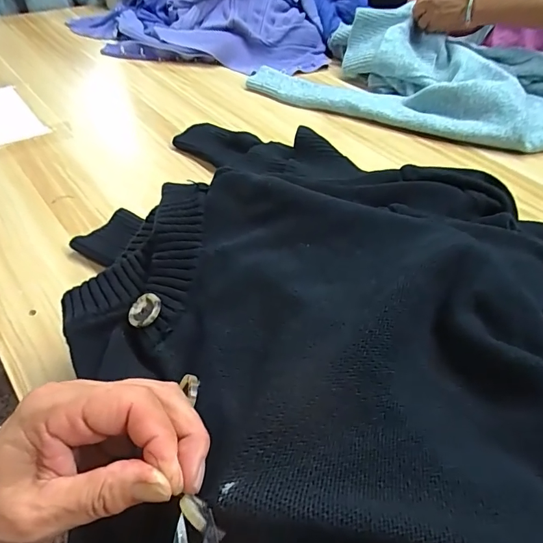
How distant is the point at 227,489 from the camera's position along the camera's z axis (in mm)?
191

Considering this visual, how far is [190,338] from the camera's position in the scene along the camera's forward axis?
29.0 centimetres

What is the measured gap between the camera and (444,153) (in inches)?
26.39

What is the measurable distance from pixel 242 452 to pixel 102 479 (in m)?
0.063

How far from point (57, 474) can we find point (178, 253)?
180 millimetres

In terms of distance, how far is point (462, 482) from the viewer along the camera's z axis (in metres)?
0.191

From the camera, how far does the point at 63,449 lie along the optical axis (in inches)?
7.45

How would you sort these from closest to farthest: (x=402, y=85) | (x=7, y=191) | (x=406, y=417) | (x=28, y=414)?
(x=28, y=414), (x=406, y=417), (x=7, y=191), (x=402, y=85)

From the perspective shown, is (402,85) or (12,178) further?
(402,85)

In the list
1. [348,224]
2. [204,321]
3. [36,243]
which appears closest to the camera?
[204,321]

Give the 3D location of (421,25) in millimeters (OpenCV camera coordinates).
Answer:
(296, -482, 830)

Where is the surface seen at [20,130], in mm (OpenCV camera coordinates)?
(-367, -204, 651)

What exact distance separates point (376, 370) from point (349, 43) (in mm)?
860

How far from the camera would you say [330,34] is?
922 mm

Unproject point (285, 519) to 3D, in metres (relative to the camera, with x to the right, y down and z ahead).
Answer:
(0.006, 0.110, 0.178)

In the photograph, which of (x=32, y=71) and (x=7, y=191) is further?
(x=32, y=71)

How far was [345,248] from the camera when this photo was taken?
0.313m

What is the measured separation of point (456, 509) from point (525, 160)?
635mm

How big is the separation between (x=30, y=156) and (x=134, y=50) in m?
0.377

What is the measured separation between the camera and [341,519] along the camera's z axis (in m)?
0.174

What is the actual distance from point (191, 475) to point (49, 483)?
0.201 feet

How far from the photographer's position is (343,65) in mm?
867

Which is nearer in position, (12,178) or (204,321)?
(204,321)
